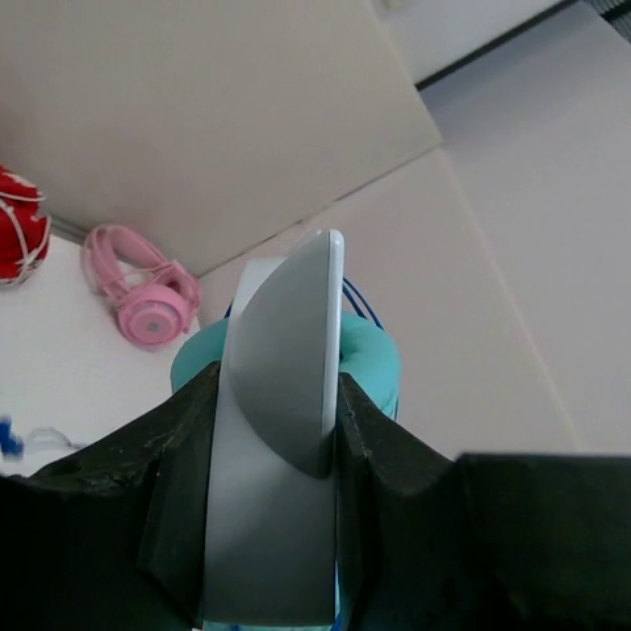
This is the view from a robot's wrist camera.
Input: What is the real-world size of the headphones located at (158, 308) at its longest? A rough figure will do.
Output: 8 inches.
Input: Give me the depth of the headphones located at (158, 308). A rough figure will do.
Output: 30 inches.
